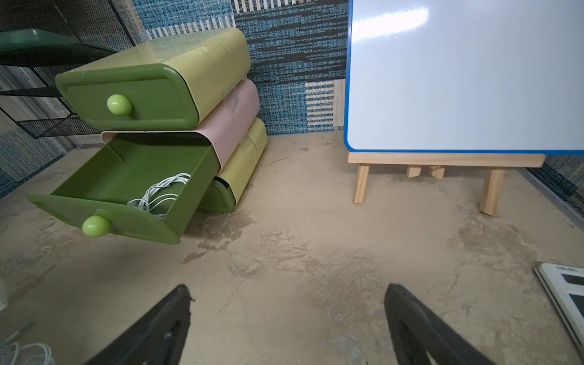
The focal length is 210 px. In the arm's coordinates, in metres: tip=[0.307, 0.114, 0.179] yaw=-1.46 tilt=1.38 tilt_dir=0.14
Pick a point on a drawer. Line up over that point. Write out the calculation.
Drawer: at (142, 224)
Spot straight below the gripper: below the image
Gap right in the image ≈ -0.175 m
Gap up in the image ≈ 0.108 m
Image right, in the arm's axes = (cos(yaw), sin(yaw)) = (cos(-1.46), sin(-1.46)) = (0.111, -0.994)
Image up, in the arm's axes = (-sin(yaw), cos(yaw)) = (0.994, 0.111)
Move = gap right · image right + gap up · image up = -0.175 · (0.111, -0.994) + 0.108 · (0.994, 0.111) = (0.088, 0.186) m
New position = tip + move = (0.307, 0.114) + (0.088, 0.186) = (0.395, 0.300) m
Distance to move = √(0.088² + 0.186²) = 0.206 m
Lined up already (within 0.02 m)? 0.206 ≥ 0.02, so no
